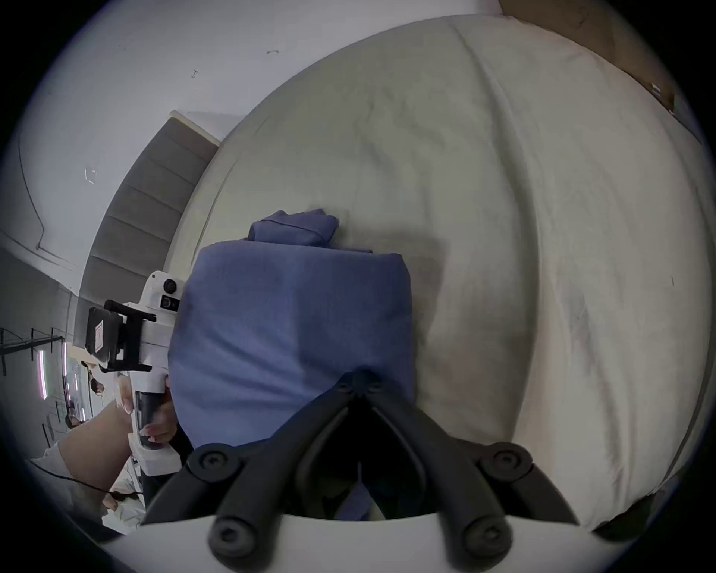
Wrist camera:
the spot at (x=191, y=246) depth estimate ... 37.4 centimetres
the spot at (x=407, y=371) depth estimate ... 9.7 centimetres
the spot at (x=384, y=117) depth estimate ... 16.4 centimetres
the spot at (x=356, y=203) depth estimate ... 14.6 centimetres
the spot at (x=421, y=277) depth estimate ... 10.8 centimetres
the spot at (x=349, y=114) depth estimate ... 19.7 centimetres
